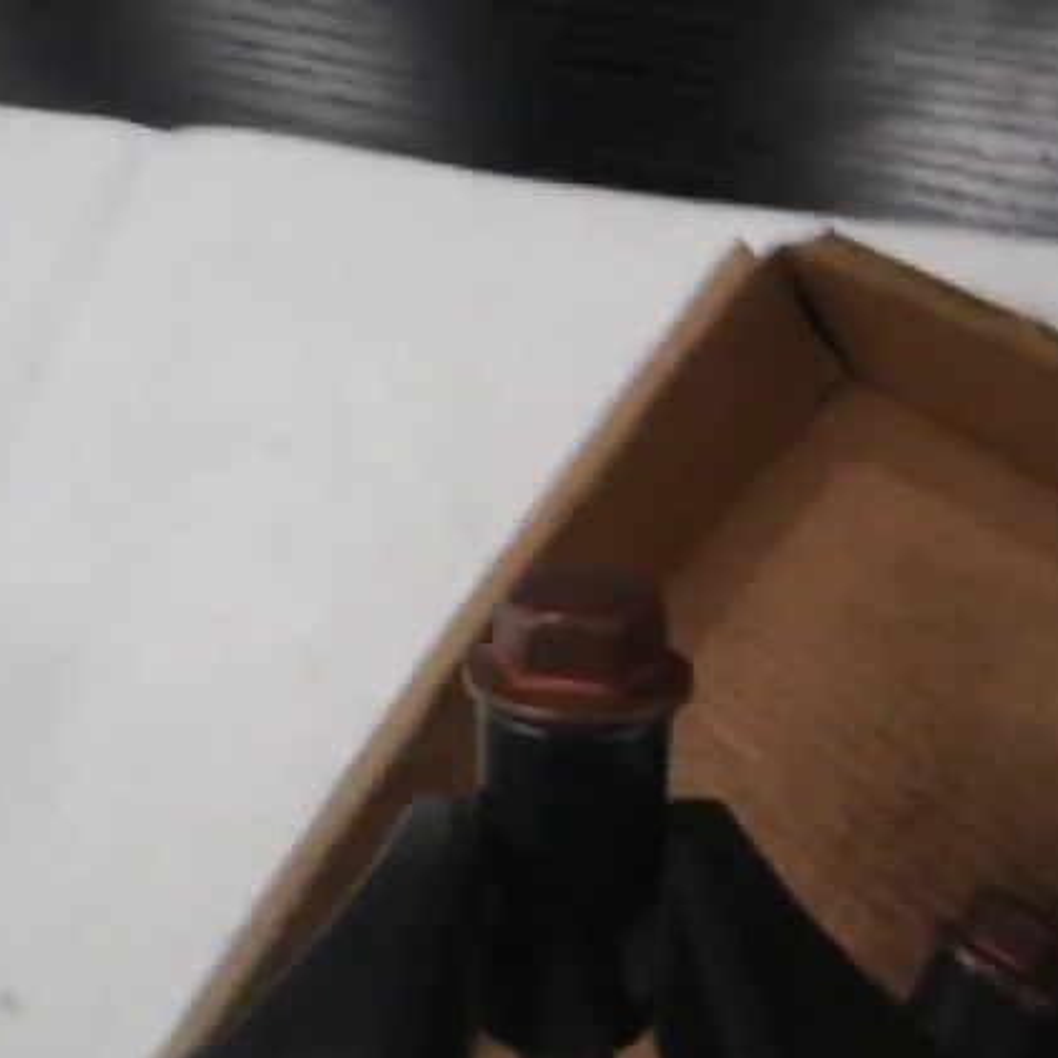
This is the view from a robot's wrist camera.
> Is the copper-coloured hex-head bolt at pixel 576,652 on the right-hand or left-hand side of the cardboard box at pixel 1029,621 in this picture?
left
> Thinking about the cardboard box at pixel 1029,621, would the copper-coloured hex-head bolt need to go farther away from the camera or closer to the camera to end up in the same spot?
farther
> Compared with 0.7 centimetres, is the copper-coloured hex-head bolt wider? (yes/no)
yes
